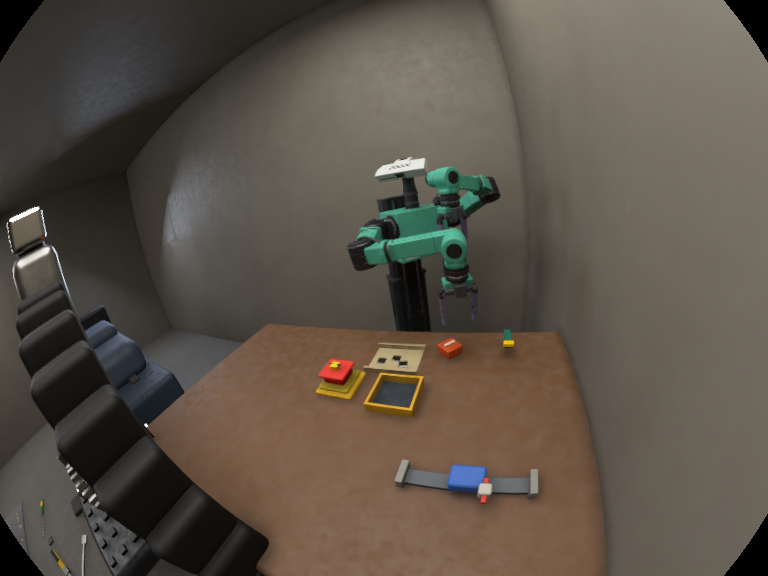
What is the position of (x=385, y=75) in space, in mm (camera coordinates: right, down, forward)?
(9, -1265, 1249)

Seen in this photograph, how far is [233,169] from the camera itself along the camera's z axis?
187.0 cm

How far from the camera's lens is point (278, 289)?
2209mm

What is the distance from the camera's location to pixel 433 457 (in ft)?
1.602

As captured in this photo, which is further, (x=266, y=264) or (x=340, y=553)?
(x=266, y=264)

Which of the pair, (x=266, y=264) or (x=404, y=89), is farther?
(x=266, y=264)

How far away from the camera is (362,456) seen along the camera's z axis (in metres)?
0.519

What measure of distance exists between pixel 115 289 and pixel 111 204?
4.305ft

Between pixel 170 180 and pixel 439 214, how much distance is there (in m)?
3.141

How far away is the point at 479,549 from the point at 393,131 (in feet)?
5.778

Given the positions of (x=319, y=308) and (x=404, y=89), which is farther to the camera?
(x=319, y=308)

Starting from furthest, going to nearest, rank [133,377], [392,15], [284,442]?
[133,377] → [392,15] → [284,442]

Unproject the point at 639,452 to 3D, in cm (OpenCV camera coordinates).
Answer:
(38.1, 24.6, 21.3)

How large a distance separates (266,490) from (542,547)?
56.2 cm

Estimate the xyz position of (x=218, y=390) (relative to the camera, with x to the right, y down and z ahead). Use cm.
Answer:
(-59.7, 37.0, 79.2)

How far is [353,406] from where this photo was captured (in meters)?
0.677

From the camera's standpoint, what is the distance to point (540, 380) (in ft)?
2.022

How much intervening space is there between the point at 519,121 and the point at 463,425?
1394 millimetres

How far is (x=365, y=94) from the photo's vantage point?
4.388 feet

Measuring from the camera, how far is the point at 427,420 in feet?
1.939

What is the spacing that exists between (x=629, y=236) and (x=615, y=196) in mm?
86

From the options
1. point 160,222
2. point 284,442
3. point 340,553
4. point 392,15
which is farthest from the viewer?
point 160,222

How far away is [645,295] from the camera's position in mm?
271
